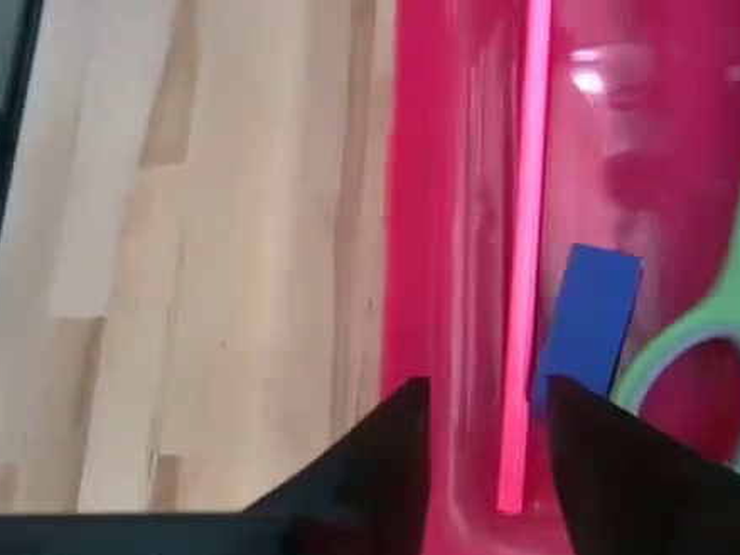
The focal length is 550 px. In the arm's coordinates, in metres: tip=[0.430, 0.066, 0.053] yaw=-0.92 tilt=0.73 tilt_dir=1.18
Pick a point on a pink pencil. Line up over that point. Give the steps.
Pink pencil: pixel (511, 437)
Where the gripper would land: (554, 410)
Offset right in the picture: about -0.010 m
Offset up in the picture: about -0.007 m
Picture right, in the arm's axes = (cos(yaw), sin(yaw)) = (cos(-0.92), sin(-0.92)) = (0.606, -0.796)
Picture up, in the arm's axes = (-sin(yaw), cos(yaw)) = (0.796, 0.606)
Move = offset right * picture right + offset up * picture up = -0.010 * (0.606, -0.796) + (-0.007) * (0.796, 0.606) = (-0.012, 0.004) m
Target = tip + move = (0.430, 0.066) + (-0.012, 0.004) = (0.418, 0.070) m
Distance to move = sqrt((-0.012)^2 + 0.004^2) = 0.013 m
Already lined up (within 0.02 m)? 0.013 < 0.02, so yes
